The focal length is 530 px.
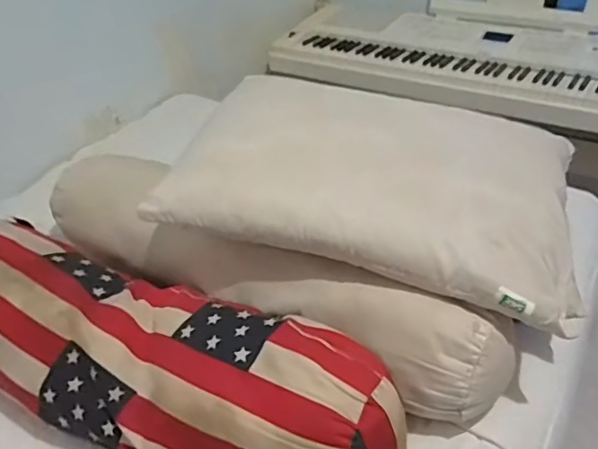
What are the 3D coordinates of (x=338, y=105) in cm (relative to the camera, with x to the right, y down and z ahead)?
(6.9, -18.9, 86.4)

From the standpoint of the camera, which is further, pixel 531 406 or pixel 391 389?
pixel 531 406

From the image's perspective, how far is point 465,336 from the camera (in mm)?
624

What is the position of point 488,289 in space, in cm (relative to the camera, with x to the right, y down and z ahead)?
(22.8, 7.9, 60.7)

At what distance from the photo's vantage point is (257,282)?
29.78 inches

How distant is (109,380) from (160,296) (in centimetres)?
14.1

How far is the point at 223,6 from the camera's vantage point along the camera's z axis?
7.056ft

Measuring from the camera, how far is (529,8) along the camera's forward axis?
5.335 feet

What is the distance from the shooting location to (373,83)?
160.4 cm

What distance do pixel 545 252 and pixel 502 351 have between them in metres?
0.136

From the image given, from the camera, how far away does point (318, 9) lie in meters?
2.062

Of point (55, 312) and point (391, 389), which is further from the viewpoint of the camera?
point (55, 312)

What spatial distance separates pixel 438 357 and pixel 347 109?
1.353ft

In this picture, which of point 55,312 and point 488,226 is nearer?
point 488,226

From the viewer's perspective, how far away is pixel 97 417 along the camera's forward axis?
0.678m

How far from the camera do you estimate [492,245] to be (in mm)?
623

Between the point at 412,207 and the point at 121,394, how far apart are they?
430 millimetres

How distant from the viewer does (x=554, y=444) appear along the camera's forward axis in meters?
0.685

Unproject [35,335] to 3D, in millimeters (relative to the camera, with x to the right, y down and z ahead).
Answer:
(-352, 153, 738)

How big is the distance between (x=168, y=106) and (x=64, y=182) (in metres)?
0.598

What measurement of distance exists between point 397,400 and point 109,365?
367mm
